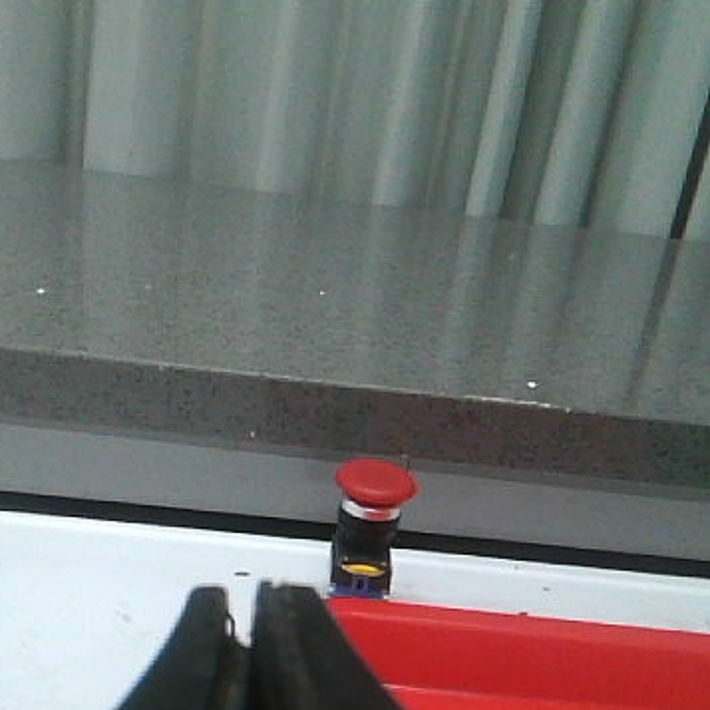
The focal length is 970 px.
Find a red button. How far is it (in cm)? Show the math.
Position in the image: (372, 482)
Endpoints: (337, 482), (414, 482)
Span in pixels = 414 - 337 = 77 px
Real span ≈ 3.7 cm
Depth = focal length · real span / span in pixels = 970 · 3.7 / 77 = 46.6 cm
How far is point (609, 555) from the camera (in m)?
0.57
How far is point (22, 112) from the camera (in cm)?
107.4
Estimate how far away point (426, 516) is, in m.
0.56
